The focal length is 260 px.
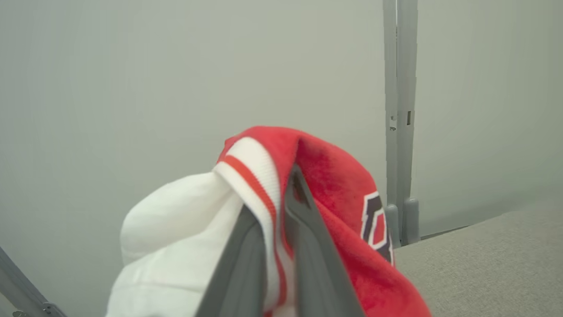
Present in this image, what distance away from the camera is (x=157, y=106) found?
500mm

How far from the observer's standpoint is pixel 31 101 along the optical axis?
17.73 inches

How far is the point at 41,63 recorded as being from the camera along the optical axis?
0.428 meters

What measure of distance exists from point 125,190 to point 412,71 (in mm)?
693

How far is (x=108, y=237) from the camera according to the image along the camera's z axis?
59.9 centimetres

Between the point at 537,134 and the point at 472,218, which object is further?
the point at 472,218

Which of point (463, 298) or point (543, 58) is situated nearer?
point (463, 298)

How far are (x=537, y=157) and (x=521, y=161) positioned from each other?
4.9 cm

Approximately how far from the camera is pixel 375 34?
521 millimetres

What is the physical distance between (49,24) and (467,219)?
110.8 centimetres

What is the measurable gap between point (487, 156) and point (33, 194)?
1119 mm

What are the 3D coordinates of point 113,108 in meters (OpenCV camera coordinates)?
(-0.335, -0.099, 0.486)

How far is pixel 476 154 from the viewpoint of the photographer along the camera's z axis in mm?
684

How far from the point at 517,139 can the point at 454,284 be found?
1.744ft

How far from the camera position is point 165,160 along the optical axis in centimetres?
54.6

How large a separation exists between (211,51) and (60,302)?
0.796 metres

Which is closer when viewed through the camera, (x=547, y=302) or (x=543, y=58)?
(x=547, y=302)

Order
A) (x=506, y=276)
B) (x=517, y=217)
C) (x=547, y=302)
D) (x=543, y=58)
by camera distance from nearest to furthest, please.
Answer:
(x=547, y=302)
(x=506, y=276)
(x=517, y=217)
(x=543, y=58)

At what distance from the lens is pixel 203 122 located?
529 mm

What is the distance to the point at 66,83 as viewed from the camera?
0.451m

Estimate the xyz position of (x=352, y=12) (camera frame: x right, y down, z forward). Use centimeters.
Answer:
(13.8, -28.2, 49.5)

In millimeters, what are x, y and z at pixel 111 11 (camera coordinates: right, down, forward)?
(-296, -257, 419)

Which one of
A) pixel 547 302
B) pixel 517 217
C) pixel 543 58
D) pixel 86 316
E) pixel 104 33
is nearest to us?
pixel 547 302
